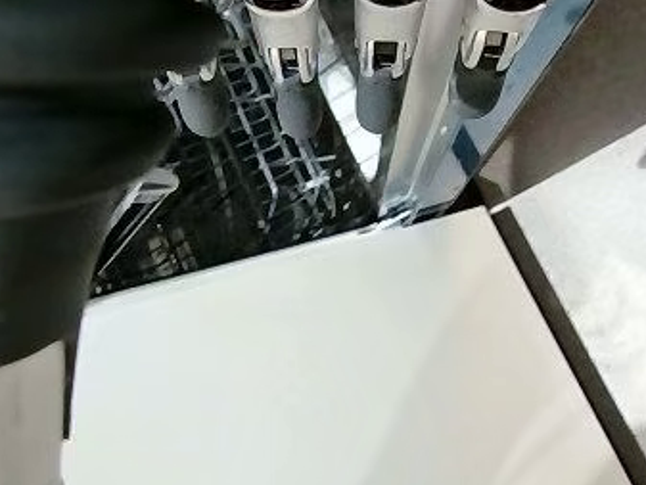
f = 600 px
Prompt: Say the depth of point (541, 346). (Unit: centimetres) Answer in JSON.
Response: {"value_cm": 65.4}

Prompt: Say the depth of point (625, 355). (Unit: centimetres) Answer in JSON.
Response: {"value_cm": 65.3}

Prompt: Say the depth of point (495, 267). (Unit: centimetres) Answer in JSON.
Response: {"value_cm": 66.5}

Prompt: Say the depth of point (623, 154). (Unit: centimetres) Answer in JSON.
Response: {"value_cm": 63.9}

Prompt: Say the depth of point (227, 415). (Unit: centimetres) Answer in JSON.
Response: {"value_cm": 36.1}

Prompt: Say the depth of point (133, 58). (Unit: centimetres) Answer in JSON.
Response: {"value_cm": 5.3}

